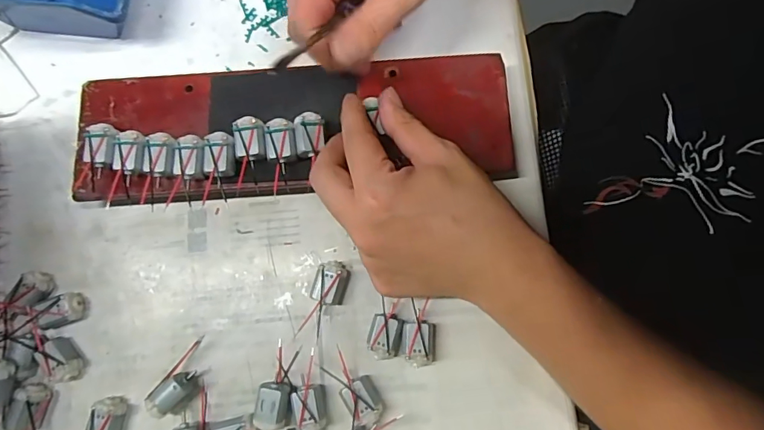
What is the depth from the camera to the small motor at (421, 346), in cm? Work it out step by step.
Edges: (422, 320), (421, 366)
Physical span across the line of sight ≈ 3.0 cm
Span in pixels = √((422 − 421)² + (366 − 320)²) = 46 px
Focal length ≈ 460 px
Depth = focal length × physical span / span in pixels = 460 × 3.0 / 46 = 30.0 cm
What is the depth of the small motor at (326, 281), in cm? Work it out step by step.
Edges: (338, 261), (325, 304)
Physical span across the line of sight ≈ 3.0 cm
Span in pixels = √((338 − 325)² + (304 − 261)²) = 45 px
Depth = focal length × physical span / span in pixels = 460 × 3.0 / 45 = 30.7 cm
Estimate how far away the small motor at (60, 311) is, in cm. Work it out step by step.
Edges: (36, 323), (88, 305)
Physical span across the line of sight ≈ 3.7 cm
Span in pixels = √((88 − 36)² + (323 − 305)²) = 55 px
Depth = focal length × physical span / span in pixels = 460 × 3.7 / 55 = 30.9 cm
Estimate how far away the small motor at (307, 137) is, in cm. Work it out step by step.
Edges: (308, 111), (308, 157)
Physical span across the line of sight ≈ 2.9 cm
Span in pixels = 157 − 111 = 46 px
Depth = focal length × physical span / span in pixels = 460 × 2.9 / 46 = 29.0 cm
